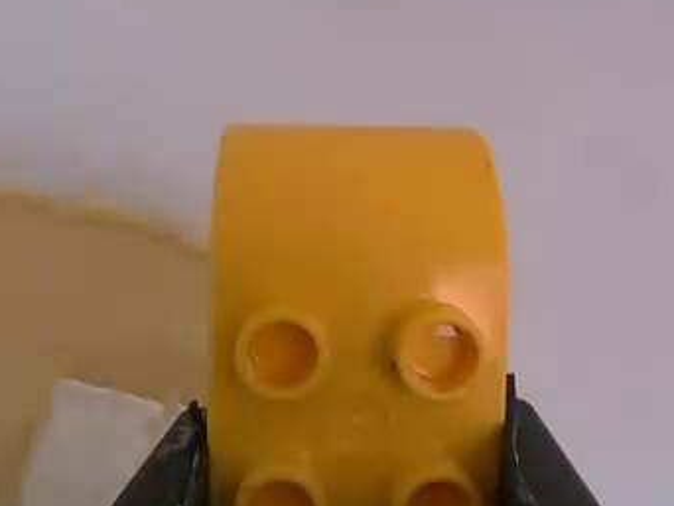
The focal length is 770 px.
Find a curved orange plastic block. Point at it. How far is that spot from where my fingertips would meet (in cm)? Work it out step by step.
Where the fingertips would meet: at (326, 453), depth ≈ 9.5 cm
Curved orange plastic block: at (359, 219), depth ≈ 8.3 cm
Forward = object depth - fingertip depth = 8.3 - 9.5 = -1.2 cm
Right of the fingertips ≈ 0.4 cm
Down from the fingertips ≈ -3.0 cm
Total distance = sqrt(forward^2 + right^2 + down^2) = sqrt((-1.2)^2 + 0.4^2 + (-3.0)^2) = 3.3 cm
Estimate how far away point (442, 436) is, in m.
0.08
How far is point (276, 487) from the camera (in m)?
0.07
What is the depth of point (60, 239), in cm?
25.0
